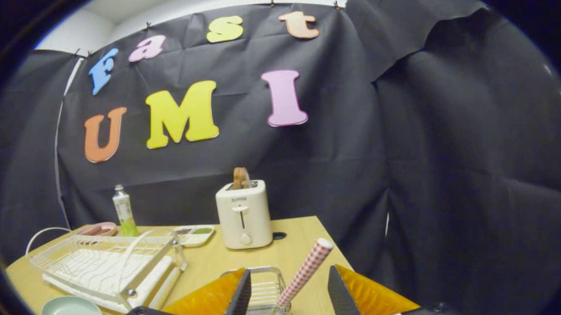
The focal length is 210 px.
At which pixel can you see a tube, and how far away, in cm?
(123,211), 51.3 cm

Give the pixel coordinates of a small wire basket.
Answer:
(266, 312)

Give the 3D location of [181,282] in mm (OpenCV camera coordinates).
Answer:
(-202, 268, 293)

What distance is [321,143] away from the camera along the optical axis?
2.837 feet

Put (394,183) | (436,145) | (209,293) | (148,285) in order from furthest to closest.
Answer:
(394,183)
(436,145)
(148,285)
(209,293)

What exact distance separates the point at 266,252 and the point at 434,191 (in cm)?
53.6

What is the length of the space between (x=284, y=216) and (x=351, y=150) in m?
0.432

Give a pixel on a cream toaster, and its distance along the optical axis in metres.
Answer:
(244, 212), 0.450 metres

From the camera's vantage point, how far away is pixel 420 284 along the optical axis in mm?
453

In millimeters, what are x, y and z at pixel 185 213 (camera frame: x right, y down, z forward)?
(-408, 255, 776)

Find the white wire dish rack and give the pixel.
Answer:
(108, 267)

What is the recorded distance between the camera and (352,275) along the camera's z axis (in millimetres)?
106

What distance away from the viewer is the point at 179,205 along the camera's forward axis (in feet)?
2.552

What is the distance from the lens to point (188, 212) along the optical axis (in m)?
0.779

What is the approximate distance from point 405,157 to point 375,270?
66.0 cm

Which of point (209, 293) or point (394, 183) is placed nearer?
point (209, 293)

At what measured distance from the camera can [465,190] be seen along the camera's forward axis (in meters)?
0.360

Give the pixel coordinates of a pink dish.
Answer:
(98, 229)

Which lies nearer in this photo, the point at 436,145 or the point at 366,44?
the point at 436,145

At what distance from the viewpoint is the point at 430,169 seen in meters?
0.521

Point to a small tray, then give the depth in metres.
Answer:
(193,233), 0.573 metres

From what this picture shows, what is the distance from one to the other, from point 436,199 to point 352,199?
40.2cm

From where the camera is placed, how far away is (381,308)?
0.064 metres
